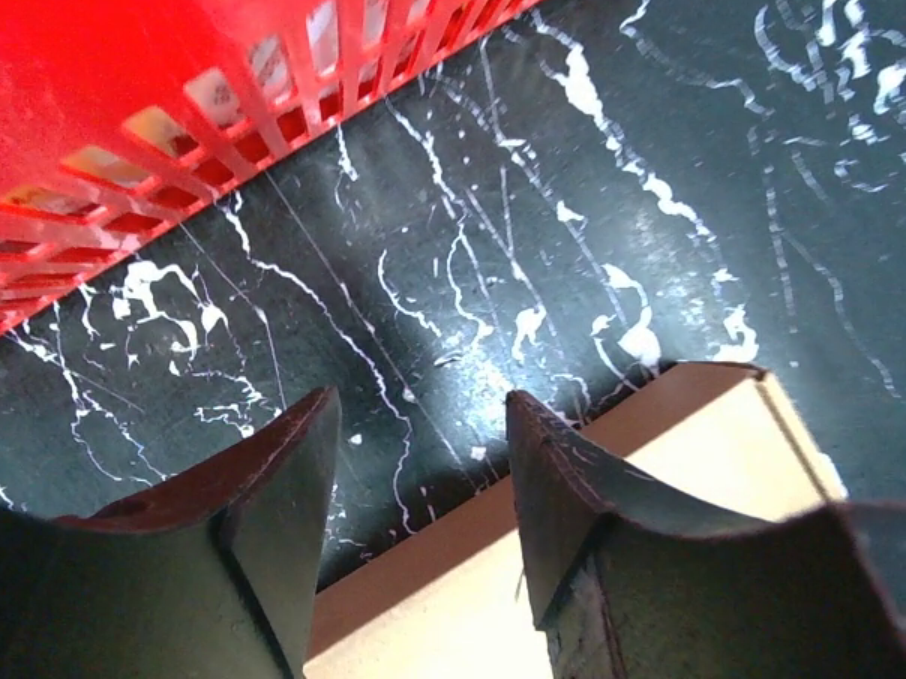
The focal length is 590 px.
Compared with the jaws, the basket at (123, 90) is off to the left.
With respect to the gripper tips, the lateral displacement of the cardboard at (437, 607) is 5 mm to the right.
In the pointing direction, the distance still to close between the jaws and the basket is 21 mm.
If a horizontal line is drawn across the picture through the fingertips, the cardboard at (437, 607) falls below it.
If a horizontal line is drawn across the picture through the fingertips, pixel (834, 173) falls above it.
